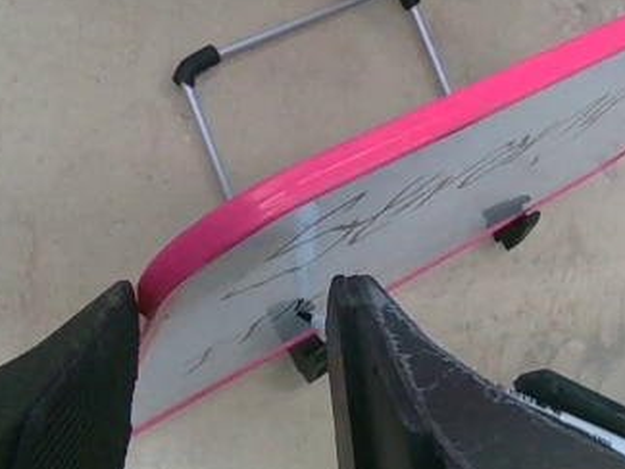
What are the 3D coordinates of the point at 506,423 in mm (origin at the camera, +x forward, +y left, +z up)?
(87, -20, -19)

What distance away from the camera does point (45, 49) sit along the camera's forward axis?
375mm

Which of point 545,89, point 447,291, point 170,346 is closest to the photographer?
point 545,89

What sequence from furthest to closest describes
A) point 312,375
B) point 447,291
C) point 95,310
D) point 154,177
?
point 447,291
point 312,375
point 154,177
point 95,310

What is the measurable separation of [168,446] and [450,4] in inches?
11.57

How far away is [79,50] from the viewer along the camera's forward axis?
38.2cm

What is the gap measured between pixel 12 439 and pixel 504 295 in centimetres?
44.6

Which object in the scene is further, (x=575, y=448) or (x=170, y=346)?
(x=170, y=346)

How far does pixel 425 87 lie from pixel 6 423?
1.366ft

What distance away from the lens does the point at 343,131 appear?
1.478 feet

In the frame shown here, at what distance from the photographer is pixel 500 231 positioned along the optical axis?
48.3 centimetres

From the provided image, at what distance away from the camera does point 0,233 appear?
1.205ft

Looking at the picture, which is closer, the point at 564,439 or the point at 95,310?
the point at 564,439

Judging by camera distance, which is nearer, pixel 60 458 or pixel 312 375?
pixel 60 458

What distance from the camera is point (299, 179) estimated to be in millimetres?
133

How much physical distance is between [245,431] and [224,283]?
28.1cm

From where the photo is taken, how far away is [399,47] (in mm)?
467

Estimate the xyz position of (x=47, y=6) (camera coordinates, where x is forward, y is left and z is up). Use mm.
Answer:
(374, 125, 107)

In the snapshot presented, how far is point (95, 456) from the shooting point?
109 millimetres

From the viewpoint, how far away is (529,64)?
15.6cm

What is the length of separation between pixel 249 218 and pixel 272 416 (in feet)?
1.03

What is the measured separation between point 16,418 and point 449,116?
0.293 feet

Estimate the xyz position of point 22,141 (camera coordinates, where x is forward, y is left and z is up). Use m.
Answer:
(0.371, 0.133, 0.043)
